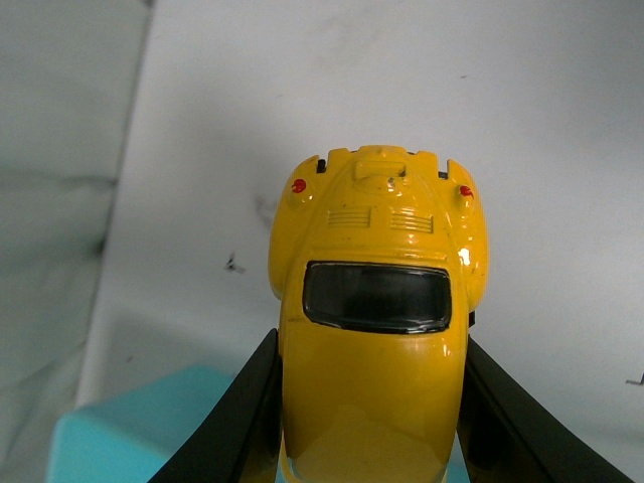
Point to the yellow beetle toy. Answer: (374,332)
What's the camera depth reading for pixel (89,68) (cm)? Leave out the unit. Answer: 25
